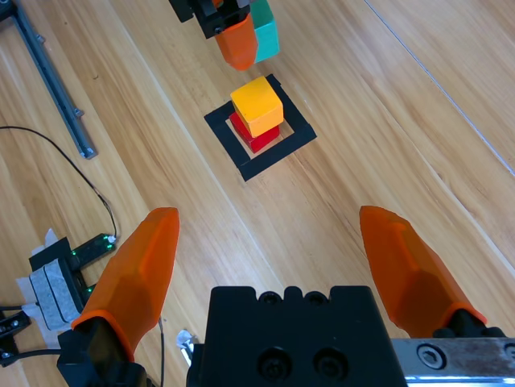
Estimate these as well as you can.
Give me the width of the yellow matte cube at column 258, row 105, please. Probably around 4.2 cm.
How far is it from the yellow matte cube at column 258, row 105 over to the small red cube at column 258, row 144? They're about 7.0 cm apart.
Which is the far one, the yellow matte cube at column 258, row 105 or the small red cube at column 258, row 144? That would be the small red cube.
